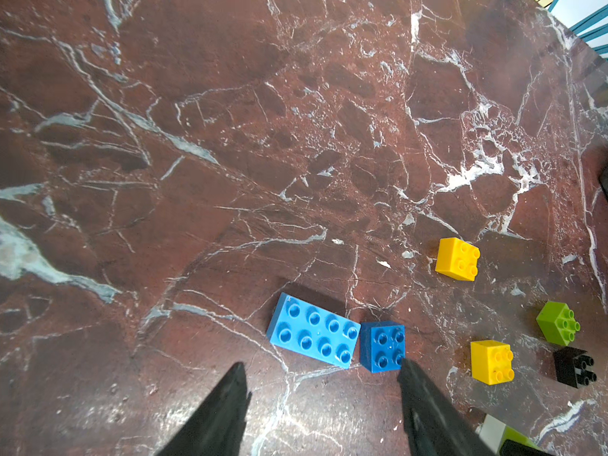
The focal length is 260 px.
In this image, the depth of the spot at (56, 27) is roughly 0.176 metres.
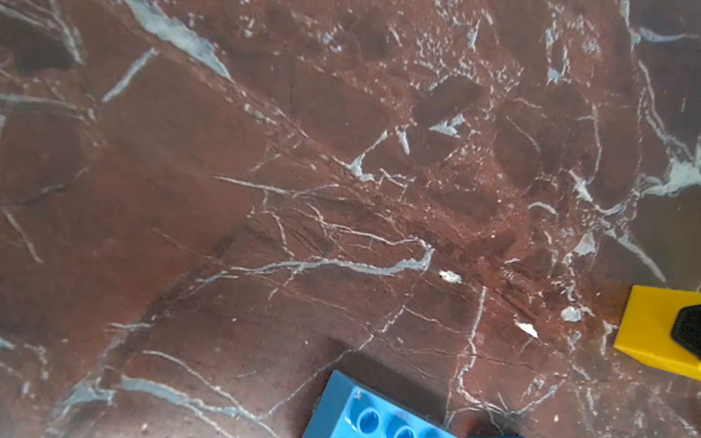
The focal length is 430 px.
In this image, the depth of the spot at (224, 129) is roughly 0.144 metres.
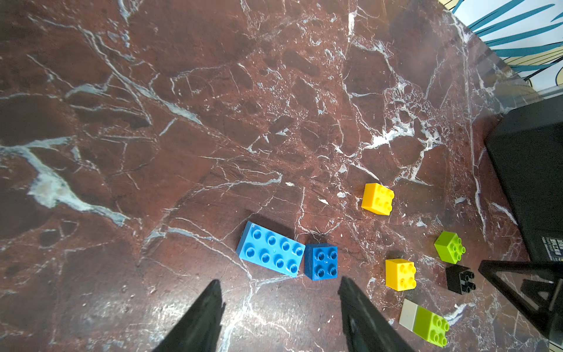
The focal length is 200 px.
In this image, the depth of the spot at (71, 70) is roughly 0.162 metres.
